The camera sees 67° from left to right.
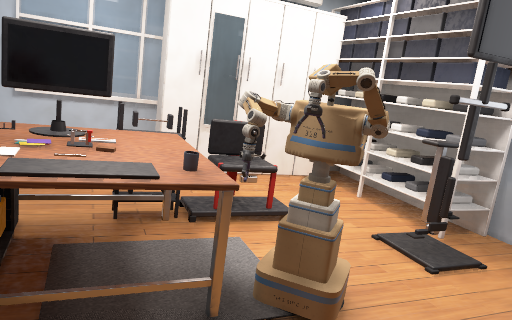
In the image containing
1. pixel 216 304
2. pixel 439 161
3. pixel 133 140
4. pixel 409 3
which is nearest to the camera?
pixel 216 304

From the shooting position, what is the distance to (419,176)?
4799 mm

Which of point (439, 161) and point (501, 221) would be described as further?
point (501, 221)

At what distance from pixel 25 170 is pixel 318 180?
1.43 meters

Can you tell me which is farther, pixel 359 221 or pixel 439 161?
pixel 359 221

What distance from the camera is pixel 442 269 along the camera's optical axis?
2992mm

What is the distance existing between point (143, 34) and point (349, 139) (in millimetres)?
3658

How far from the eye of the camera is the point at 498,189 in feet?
13.14

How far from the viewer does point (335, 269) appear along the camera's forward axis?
235.5 cm

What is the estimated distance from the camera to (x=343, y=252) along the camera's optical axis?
3136mm

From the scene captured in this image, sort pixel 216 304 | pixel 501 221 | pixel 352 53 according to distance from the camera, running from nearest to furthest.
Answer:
pixel 216 304 → pixel 501 221 → pixel 352 53

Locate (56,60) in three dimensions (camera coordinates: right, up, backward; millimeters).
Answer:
(-1262, 630, -2467)

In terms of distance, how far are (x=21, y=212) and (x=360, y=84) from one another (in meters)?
2.76

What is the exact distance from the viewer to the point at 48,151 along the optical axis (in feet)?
6.76

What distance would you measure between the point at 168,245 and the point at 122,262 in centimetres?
39.8

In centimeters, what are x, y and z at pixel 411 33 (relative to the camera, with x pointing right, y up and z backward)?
(171.1, 139.2, -428.8)

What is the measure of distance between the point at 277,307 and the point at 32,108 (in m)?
3.92

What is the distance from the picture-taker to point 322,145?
2.10 metres

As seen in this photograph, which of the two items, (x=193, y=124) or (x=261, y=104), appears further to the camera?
(x=193, y=124)

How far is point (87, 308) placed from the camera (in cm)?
197.1

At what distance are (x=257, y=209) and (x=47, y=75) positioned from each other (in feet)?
6.61

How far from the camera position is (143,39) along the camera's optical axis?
191.51 inches

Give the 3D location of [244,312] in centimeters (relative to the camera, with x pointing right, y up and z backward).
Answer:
(-6.2, -82.7, -211.5)
